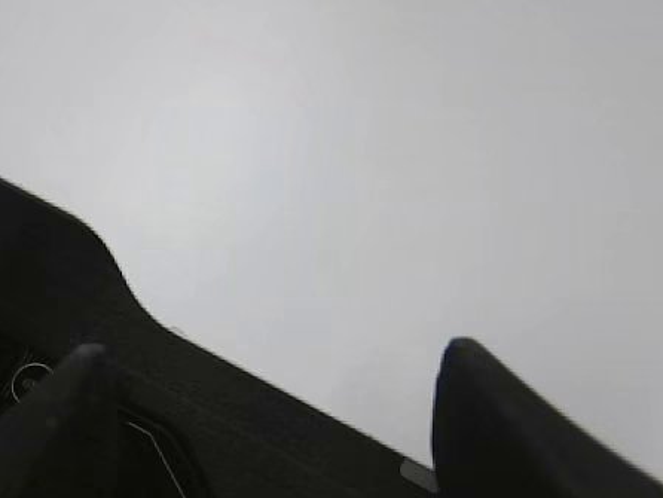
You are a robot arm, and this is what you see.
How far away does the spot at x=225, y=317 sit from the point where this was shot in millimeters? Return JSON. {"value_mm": 296}
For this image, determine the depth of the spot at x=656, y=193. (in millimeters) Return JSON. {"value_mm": 324}
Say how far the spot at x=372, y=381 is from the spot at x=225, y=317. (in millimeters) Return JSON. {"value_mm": 65}
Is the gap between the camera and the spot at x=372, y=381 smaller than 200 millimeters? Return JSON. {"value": false}
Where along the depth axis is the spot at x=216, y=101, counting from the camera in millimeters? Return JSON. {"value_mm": 318}
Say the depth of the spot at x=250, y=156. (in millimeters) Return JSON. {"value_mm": 313}
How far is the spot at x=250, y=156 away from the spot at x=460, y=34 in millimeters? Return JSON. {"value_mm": 111}
